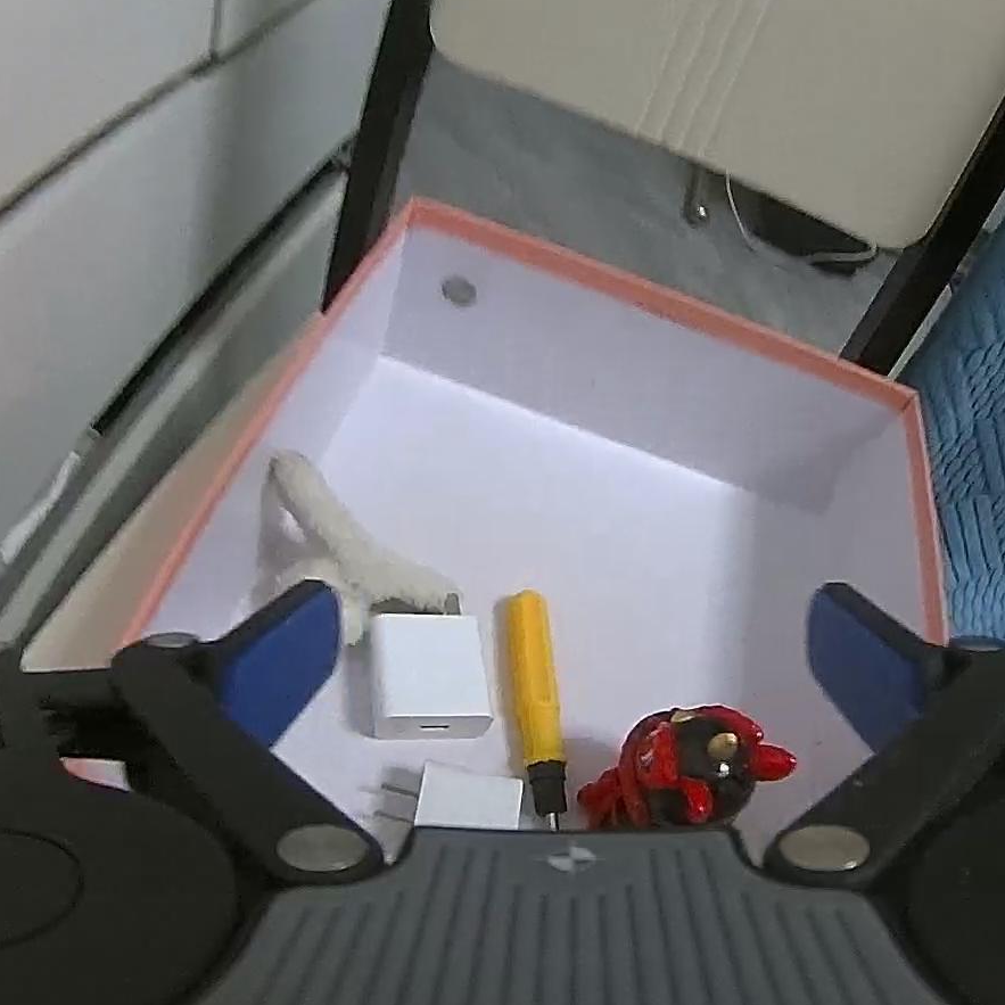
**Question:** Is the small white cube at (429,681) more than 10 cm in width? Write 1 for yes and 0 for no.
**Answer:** 0

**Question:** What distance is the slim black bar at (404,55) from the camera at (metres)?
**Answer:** Roughly 0.454 m.

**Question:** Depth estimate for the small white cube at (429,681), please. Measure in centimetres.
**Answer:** The depth is 36.1 cm.

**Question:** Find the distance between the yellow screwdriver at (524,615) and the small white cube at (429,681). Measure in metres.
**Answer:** About 0.069 m, straight-line.

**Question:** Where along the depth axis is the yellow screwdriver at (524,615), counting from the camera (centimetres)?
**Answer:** I'd estimate 41.6 cm.

